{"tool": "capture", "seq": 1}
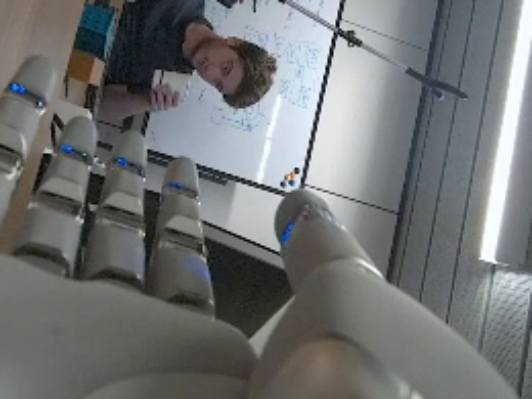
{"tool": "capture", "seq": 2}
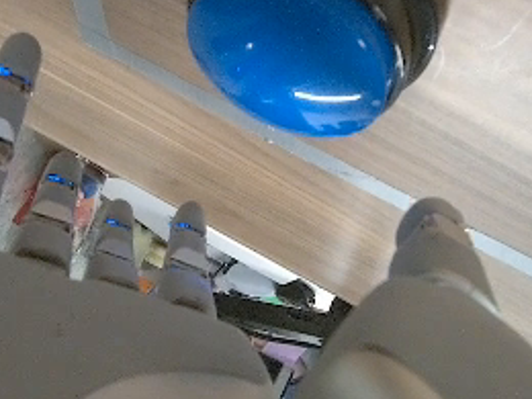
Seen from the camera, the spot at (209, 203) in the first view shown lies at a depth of 7.3 feet.
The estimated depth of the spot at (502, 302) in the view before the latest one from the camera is 5.9 feet.
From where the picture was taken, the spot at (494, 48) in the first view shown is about 7.3 feet away.
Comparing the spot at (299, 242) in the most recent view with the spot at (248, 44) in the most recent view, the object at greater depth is the spot at (299, 242) in the most recent view.
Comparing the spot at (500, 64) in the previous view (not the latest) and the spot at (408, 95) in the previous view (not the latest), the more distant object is the spot at (408, 95) in the previous view (not the latest).
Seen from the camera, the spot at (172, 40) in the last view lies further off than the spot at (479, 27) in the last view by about 0.2 feet.
